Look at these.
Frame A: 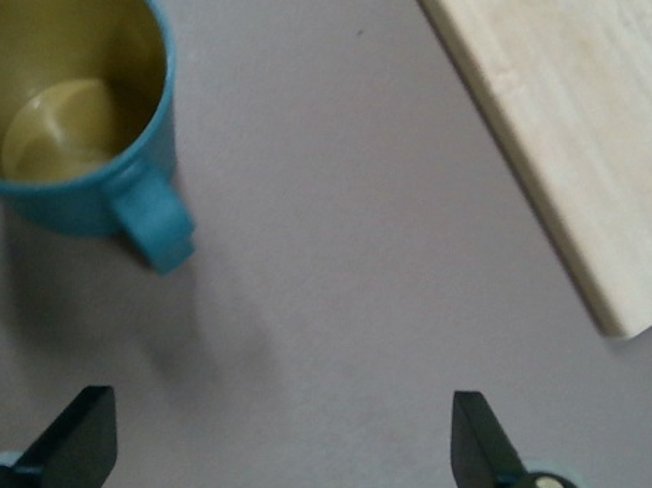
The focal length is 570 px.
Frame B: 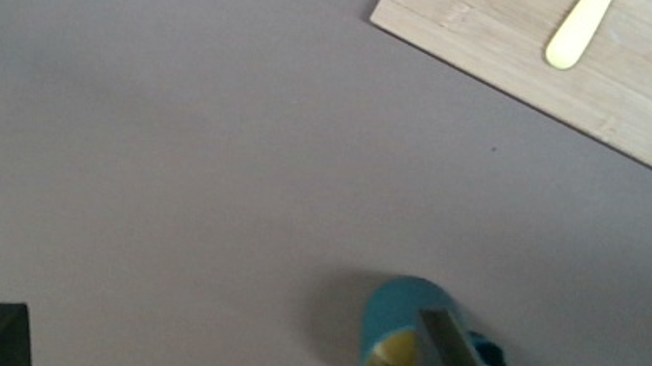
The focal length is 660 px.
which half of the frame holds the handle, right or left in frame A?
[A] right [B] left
[B] left

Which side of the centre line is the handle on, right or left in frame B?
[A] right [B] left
[A] right

